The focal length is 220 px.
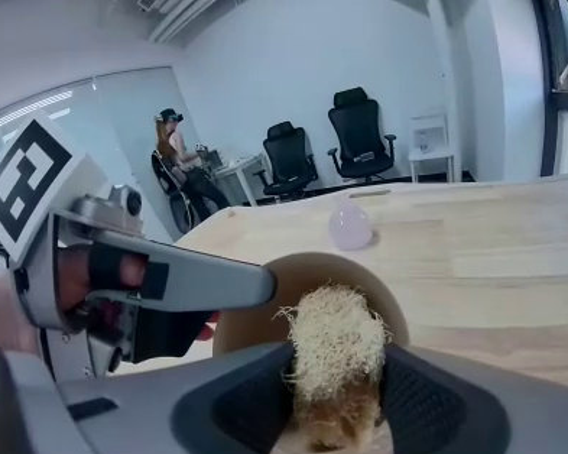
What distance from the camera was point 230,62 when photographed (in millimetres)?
2508

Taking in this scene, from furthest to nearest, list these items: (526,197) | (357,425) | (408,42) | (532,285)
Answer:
(408,42) → (526,197) → (532,285) → (357,425)

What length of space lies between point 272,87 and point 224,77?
2.450ft

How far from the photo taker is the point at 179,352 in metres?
0.15

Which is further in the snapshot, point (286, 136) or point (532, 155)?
point (286, 136)

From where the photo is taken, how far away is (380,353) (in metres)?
0.08

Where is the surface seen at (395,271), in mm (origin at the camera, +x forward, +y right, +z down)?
(280, 157, 63)

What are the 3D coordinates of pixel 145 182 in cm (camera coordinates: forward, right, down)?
(260.8, -173.0, -54.3)

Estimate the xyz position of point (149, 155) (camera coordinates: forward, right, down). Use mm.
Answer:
(2654, -1732, -898)

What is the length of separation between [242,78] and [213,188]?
1.44m

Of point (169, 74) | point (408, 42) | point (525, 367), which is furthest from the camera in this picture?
point (169, 74)

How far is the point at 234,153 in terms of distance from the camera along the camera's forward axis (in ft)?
10.15

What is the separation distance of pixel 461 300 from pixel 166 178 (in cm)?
253.9

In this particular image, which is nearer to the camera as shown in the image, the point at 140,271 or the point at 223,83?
the point at 140,271

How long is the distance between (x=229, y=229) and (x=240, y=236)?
116 mm

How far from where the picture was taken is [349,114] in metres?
2.07

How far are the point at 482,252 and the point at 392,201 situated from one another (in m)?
0.26

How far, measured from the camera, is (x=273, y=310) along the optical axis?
0.15 metres

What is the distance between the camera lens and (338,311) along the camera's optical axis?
100 mm

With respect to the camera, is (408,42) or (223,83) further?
(223,83)

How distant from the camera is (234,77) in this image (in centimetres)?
257.6

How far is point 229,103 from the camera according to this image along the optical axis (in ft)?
9.13

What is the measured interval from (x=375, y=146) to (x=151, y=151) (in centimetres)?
271.3
